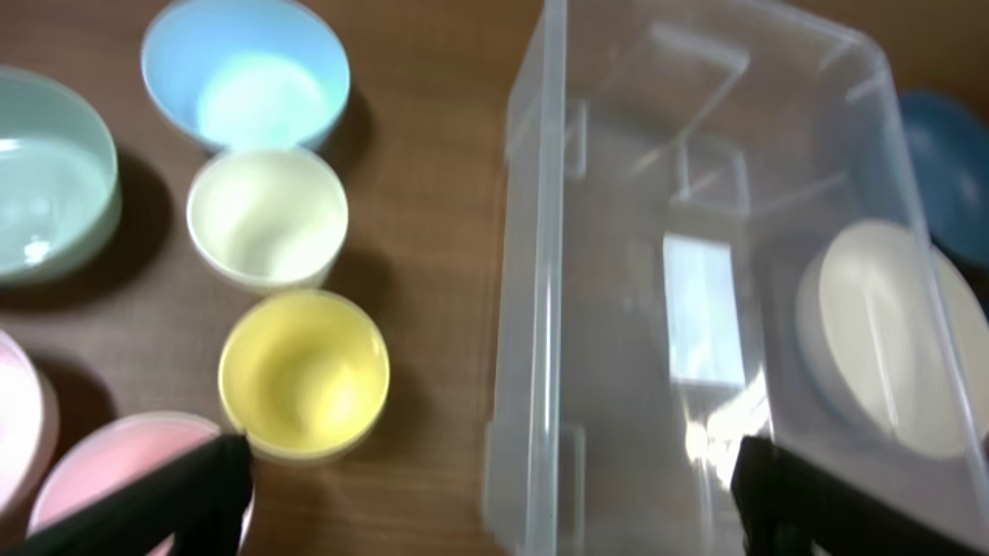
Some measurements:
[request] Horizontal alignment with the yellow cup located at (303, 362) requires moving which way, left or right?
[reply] The yellow cup located at (303, 362) is positioned to the gripper's left.
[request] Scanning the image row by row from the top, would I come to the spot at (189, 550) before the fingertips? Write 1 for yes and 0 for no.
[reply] 0.
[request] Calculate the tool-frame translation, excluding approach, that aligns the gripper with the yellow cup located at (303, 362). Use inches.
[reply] Aligning the claw with the yellow cup located at (303, 362) in gripper coordinates takes 4.7 in to the left and 4.3 in down.
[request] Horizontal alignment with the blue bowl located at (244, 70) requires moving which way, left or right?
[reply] The blue bowl located at (244, 70) is positioned to the gripper's left.
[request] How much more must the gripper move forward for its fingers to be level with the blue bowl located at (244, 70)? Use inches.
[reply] Projected onto the approach axis, the distance from the fingertips to the blue bowl located at (244, 70) comes to 12.5 in.
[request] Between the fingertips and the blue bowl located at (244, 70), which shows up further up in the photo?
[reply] In the photo, the blue bowl located at (244, 70) appears further up.
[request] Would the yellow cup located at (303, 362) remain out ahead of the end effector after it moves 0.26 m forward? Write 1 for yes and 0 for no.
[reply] 0
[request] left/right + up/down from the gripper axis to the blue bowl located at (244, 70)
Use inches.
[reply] To line the gripper up with the blue bowl located at (244, 70) in its own frame, it should move 7.2 in to the left and 2.0 in up.
